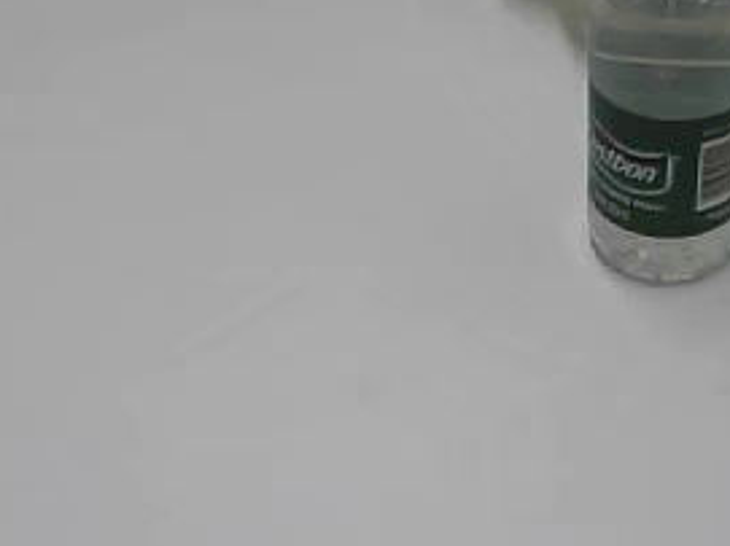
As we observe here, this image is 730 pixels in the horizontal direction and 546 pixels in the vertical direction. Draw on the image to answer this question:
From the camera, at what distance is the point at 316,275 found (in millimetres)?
496

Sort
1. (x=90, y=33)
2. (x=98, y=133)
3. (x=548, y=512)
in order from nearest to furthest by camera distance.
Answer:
(x=548, y=512)
(x=98, y=133)
(x=90, y=33)

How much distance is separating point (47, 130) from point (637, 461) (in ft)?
0.955

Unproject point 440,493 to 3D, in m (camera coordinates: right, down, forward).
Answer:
(0.024, 0.070, 0.419)

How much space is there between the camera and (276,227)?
51.7cm

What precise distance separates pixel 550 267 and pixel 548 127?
0.267ft

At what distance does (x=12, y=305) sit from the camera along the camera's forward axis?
502 millimetres

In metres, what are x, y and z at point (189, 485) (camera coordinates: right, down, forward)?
(-0.056, 0.069, 0.434)

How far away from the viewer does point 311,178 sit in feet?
1.756

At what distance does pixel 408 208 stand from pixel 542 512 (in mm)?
152

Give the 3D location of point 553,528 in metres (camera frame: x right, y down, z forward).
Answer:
(0.058, 0.080, 0.405)

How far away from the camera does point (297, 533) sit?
0.415 meters

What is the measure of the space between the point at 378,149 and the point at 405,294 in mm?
84

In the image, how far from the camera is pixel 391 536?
0.410 meters

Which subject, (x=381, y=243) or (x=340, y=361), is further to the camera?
(x=381, y=243)

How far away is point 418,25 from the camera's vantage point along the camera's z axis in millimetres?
601

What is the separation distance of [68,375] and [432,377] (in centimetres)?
12.6

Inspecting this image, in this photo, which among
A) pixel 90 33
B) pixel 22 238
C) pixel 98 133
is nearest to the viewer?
pixel 22 238

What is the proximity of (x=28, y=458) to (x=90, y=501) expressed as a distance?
1.17 inches

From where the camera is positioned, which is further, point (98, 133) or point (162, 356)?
point (98, 133)

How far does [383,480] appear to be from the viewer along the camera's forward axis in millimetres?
426

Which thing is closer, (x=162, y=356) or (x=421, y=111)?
(x=162, y=356)

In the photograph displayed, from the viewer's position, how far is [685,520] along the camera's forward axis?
400mm
